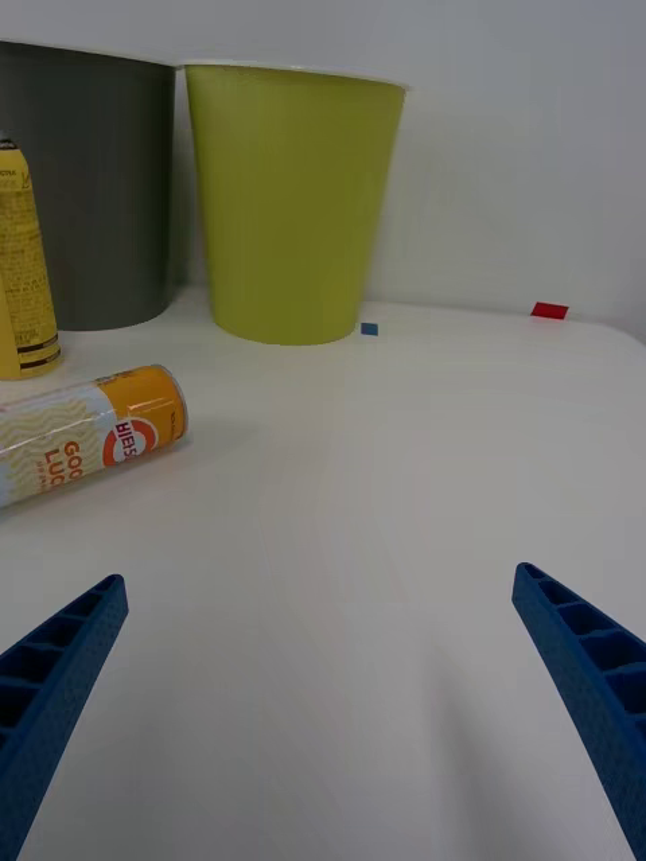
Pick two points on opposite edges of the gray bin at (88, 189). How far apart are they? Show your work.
Actual span ≈ 22.5 cm
Edge pixels: (88, 53), (88, 330)
Apparent span = 330 − 53 = 277 px
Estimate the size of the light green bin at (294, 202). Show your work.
Actual span ≈ 22.4 cm
Edge pixels: (274, 343), (296, 72)
Apparent span = √((296 − 274)² + (343 − 72)²) = 272 px
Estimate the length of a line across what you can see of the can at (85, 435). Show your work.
Actual span ≈ 5.2 cm
Edge pixels: (68, 386), (98, 472)
Apparent span = √((98 − 68)² + (472 − 386)²) = 91 px
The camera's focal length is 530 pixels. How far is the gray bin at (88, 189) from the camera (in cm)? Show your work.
Distance from the camera = focal length × actual span / apparent span = 530 × 22.5 / 277 = 43.1 cm
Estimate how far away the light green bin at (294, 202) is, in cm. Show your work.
Distance from the camera = focal length × actual span / apparent span = 530 × 22.4 / 272 = 43.6 cm
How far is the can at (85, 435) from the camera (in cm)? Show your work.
Distance from the camera = focal length × actual span / apparent span = 530 × 5.2 / 91 = 30.3 cm
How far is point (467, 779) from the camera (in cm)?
19.0
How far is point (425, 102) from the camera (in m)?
0.556
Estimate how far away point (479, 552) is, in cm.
29.3
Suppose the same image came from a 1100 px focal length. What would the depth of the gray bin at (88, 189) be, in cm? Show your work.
Distance from the camera = focal length × actual span / apparent span = 1100 × 22.5 / 277 = 89.4 cm
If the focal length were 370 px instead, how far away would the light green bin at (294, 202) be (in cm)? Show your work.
Distance from the camera = focal length × actual span / apparent span = 370 × 22.4 / 272 = 30.5 cm
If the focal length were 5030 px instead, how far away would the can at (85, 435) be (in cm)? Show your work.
Distance from the camera = focal length × actual span / apparent span = 5030 × 5.2 / 91 = 287.4 cm
